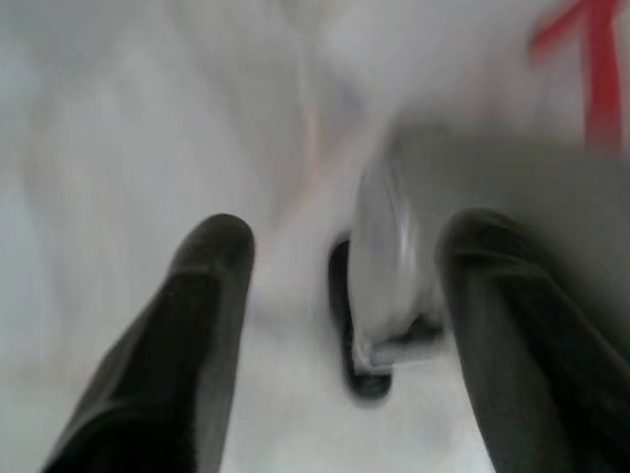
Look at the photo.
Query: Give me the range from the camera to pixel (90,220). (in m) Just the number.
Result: 0.576
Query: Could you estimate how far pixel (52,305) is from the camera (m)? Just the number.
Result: 0.573
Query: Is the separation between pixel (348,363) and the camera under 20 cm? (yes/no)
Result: no
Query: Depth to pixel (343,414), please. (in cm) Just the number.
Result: 56.7
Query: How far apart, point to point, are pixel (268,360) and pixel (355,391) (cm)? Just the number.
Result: 11.7
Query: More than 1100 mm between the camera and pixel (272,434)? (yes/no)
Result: no
